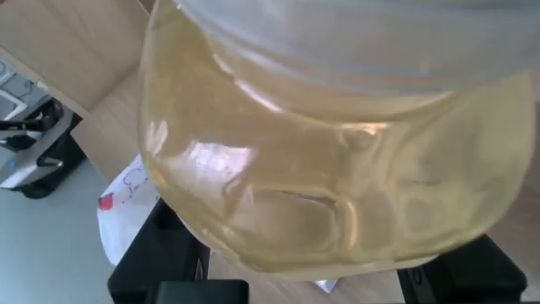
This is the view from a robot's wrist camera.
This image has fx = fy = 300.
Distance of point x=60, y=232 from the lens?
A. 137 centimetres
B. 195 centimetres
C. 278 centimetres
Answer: A
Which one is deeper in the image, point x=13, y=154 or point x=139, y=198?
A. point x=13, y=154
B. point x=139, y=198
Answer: A
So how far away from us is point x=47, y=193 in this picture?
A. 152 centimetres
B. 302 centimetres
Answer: A
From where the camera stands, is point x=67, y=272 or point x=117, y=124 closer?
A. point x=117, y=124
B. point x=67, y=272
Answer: A
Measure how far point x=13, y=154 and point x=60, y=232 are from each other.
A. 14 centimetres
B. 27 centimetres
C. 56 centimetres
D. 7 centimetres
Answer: C
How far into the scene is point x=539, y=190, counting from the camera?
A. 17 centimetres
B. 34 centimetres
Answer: B
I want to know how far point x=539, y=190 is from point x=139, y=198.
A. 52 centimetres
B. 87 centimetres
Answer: A
